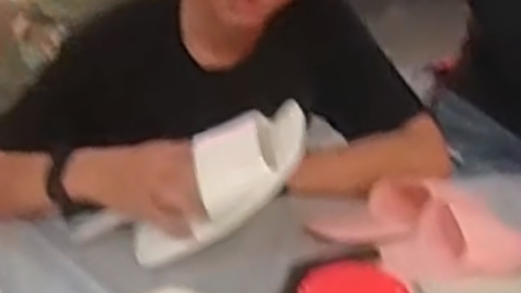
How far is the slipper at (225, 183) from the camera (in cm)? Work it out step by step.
Opposite edges: (135, 249), (304, 113)
True size across the view ≈ 22.0 cm
Size in pixels = √((304 − 135)² + (249 − 113)²) = 217 px
Focal length ≈ 910 px
Depth = focal length × true size ÷ size in pixels = 910 × 22.0 ÷ 217 = 92.3 cm
